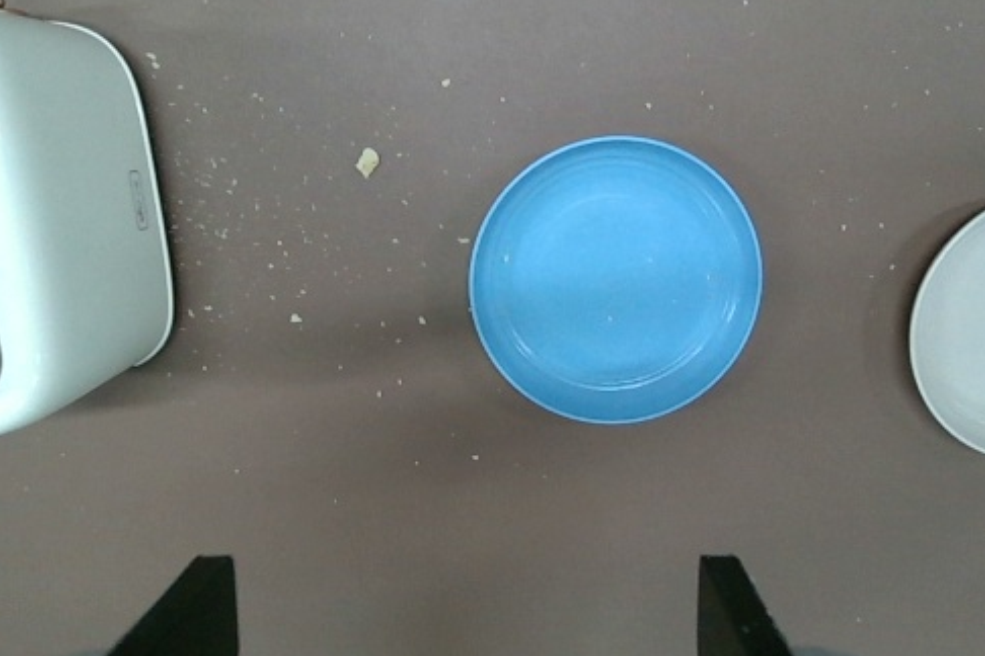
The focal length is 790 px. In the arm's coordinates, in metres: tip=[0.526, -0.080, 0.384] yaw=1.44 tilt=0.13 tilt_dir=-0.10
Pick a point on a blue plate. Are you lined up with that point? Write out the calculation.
Blue plate: at (617, 278)
Where the gripper would land: (502, 247)
Offset right in the picture ≈ 0.080 m
Offset up in the picture ≈ -0.025 m
Picture right, in the arm's axes = (cos(yaw), sin(yaw)) = (cos(1.44), sin(1.44)) = (0.130, 0.991)
Picture up, in the arm's axes = (-sin(yaw), cos(yaw)) = (-0.991, 0.130)
Move = offset right · picture right + offset up · picture up = 0.080 · (0.130, 0.991) + (-0.025) · (-0.991, 0.130) = (0.035, 0.076) m
Goal = tip + move = (0.526, -0.080) + (0.035, 0.076) = (0.561, -0.004) m
Distance to move = √(0.035² + 0.076²) = 0.084 m
Lined up (within 0.02 m)? 0.084 ≥ 0.02, so no
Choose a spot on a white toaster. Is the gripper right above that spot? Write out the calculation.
White toaster: at (59, 227)
Where the gripper would land: (502, 247)
Offset right in the picture ≈ -0.230 m
Offset up in the picture ≈ 0.037 m
Picture right, in the arm's axes = (cos(yaw), sin(yaw)) = (cos(1.44), sin(1.44)) = (0.130, 0.991)
Picture up, in the arm's axes = (-sin(yaw), cos(yaw)) = (-0.991, 0.130)
Move = offset right · picture right + offset up · picture up = -0.230 · (0.130, 0.991) + 0.037 · (-0.991, 0.130) = (-0.067, -0.223) m
Goal = tip + move = (0.526, -0.080) + (-0.067, -0.223) = (0.459, -0.303) m
Distance to move = √((-0.067)² + (-0.223)²) = 0.233 m
Lined up (within 0.02 m)? 0.233 ≥ 0.02, so no
